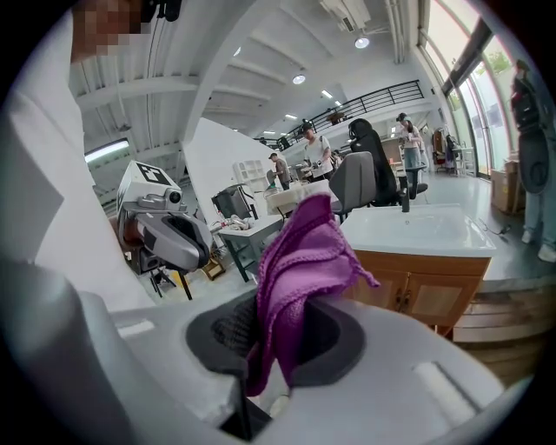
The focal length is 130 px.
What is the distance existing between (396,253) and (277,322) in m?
0.572

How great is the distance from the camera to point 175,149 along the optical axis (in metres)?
2.533

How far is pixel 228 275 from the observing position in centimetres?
208.8

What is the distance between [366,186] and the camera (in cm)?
104.9

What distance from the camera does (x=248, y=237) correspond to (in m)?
1.102

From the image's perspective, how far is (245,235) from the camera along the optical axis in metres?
1.115

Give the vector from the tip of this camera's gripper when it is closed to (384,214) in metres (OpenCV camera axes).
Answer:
(0.721, -0.096, 0.632)

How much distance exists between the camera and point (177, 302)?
158.7 cm

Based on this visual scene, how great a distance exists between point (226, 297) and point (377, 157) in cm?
231.0

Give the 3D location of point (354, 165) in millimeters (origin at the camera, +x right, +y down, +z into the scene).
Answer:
(612, -439, 913)

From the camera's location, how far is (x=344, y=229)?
734 mm

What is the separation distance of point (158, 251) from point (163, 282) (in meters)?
3.418

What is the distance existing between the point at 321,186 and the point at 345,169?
909mm

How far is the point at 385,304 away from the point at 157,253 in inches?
34.25

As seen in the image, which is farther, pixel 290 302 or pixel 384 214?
pixel 384 214

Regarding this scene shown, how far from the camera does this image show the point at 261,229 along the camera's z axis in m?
1.172

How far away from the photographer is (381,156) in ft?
3.239

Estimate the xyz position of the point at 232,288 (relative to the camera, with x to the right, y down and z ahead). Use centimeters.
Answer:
(-65.8, 99.0, 172.1)

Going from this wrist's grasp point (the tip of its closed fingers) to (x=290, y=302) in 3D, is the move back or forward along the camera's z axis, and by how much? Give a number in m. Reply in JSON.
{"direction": "back", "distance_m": 0.022}

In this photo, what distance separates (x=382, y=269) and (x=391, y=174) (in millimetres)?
1103

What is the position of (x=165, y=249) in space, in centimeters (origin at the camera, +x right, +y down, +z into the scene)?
(-13.6, 3.4, 12.9)
